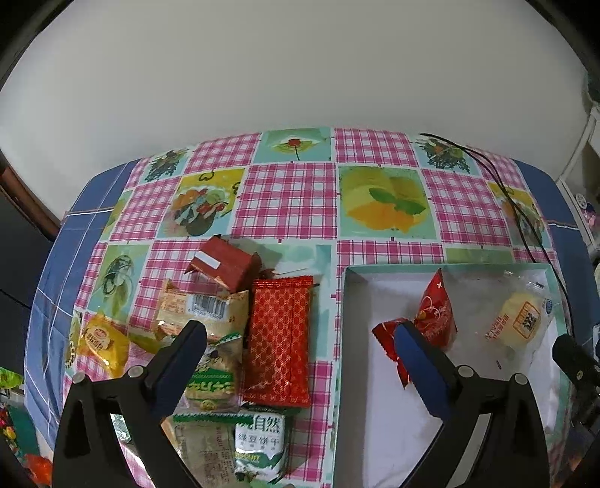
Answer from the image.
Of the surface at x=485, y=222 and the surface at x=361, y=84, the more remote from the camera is the surface at x=361, y=84.
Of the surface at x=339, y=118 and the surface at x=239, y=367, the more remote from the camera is the surface at x=339, y=118.
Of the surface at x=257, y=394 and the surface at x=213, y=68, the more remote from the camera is the surface at x=213, y=68.
